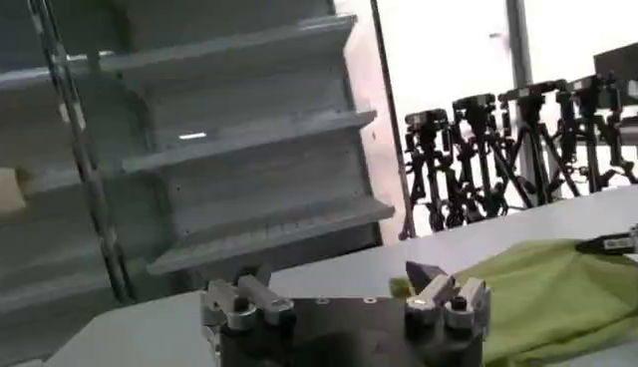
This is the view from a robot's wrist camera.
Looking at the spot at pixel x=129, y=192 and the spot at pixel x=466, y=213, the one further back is the spot at pixel x=466, y=213.
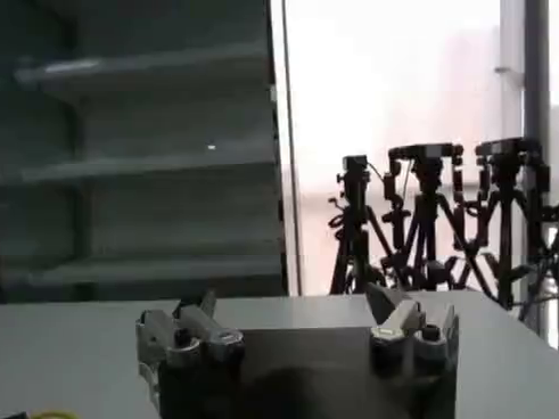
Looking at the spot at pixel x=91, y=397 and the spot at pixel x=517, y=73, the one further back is the spot at pixel x=517, y=73.
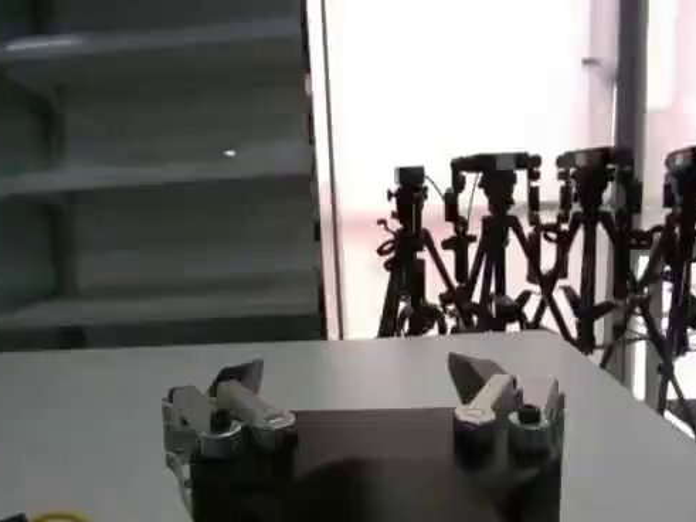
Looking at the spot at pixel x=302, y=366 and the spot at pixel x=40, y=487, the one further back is the spot at pixel x=302, y=366.
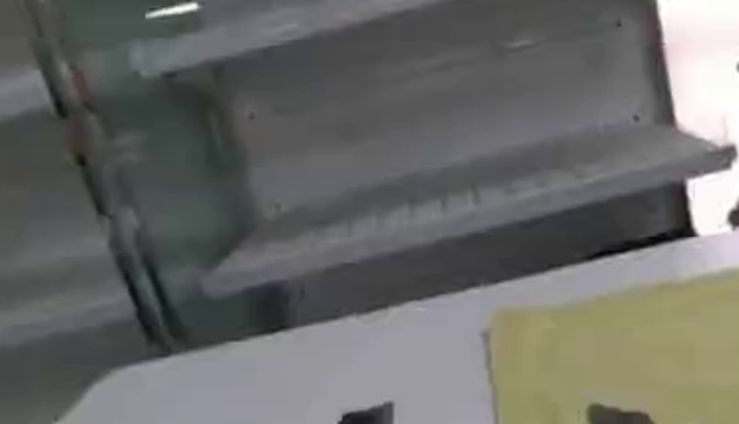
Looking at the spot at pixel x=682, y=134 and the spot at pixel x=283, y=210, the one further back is the spot at pixel x=283, y=210.
